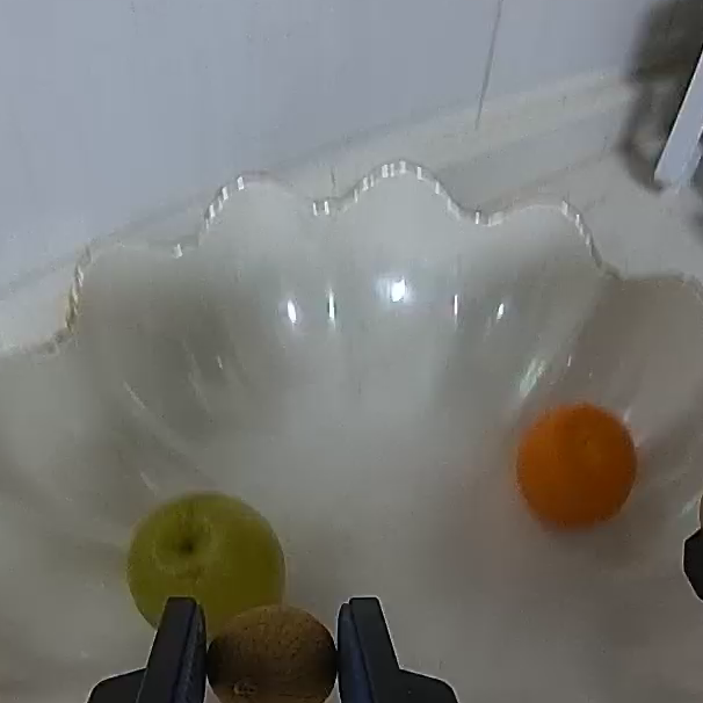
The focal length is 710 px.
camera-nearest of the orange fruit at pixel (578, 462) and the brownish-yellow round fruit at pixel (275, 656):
The brownish-yellow round fruit.
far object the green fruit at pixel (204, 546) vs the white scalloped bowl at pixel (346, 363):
The white scalloped bowl.
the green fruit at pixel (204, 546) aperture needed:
0.046 m.
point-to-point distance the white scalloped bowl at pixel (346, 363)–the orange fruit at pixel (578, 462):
0.100 m.
